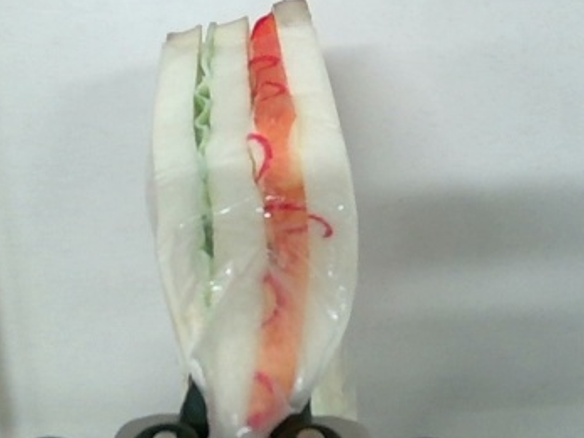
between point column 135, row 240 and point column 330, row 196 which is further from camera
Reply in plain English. Depth comparison of point column 135, row 240 and point column 330, row 196: the farther is point column 135, row 240.
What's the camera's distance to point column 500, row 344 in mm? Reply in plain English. From the look of it, point column 500, row 344 is 285 millimeters from the camera.
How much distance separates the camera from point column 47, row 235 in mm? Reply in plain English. In this image, the depth of point column 47, row 235 is roughly 288 millimeters.
